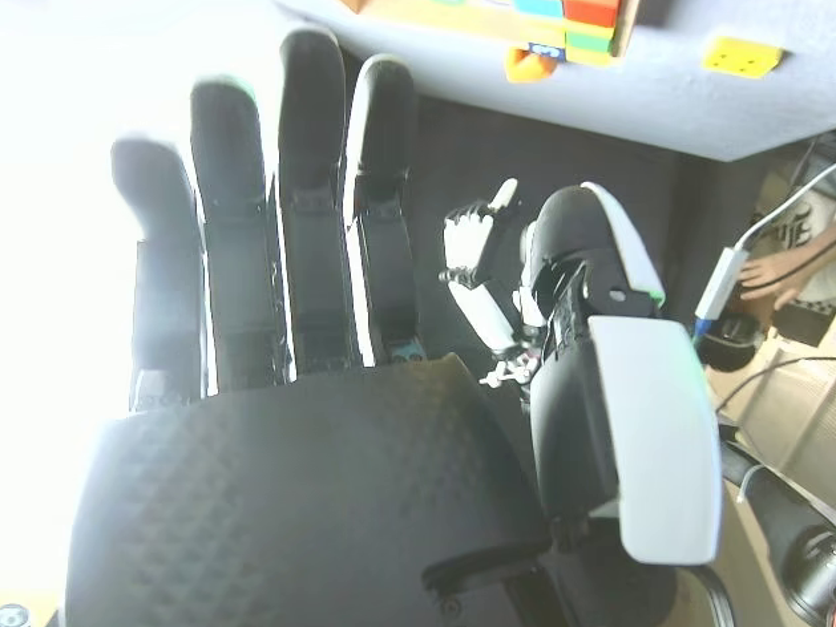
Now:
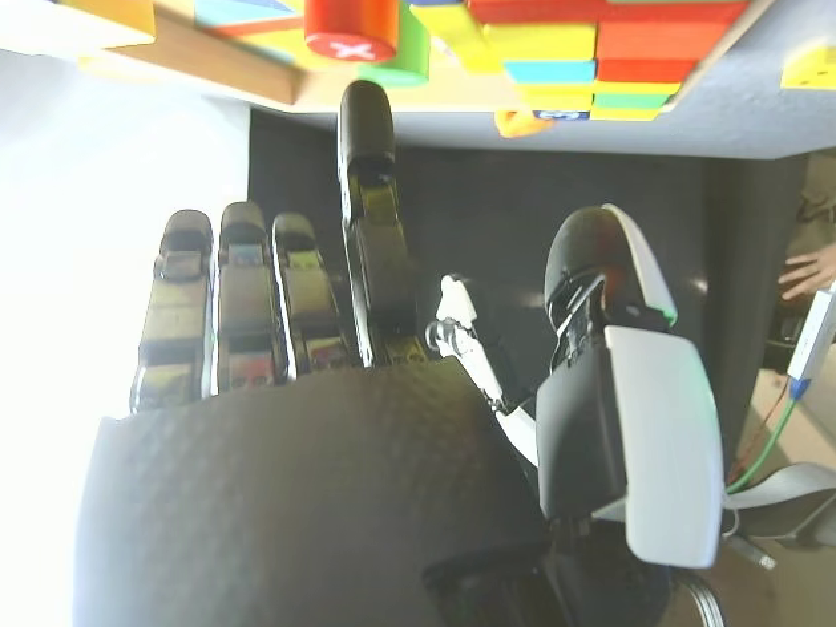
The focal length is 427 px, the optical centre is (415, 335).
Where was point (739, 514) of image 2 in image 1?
hidden
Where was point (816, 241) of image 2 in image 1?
[763, 251]
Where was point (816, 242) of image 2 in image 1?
[762, 252]
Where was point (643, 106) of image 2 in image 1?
[597, 49]
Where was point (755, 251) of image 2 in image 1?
[710, 251]
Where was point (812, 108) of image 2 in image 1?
[736, 98]
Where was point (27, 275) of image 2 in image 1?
[114, 116]
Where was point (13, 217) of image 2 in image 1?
[116, 65]
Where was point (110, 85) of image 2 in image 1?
out of view
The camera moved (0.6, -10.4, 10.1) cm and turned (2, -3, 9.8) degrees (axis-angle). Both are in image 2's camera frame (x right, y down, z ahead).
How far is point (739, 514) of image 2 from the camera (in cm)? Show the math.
Same point in image 1: hidden, so can't triangulate
Depth ≈ 42.6 cm
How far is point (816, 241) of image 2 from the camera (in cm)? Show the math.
Same point in image 1: (763, 251)
Lens distortion: too large to triangulate
Depth ≈ 79.6 cm
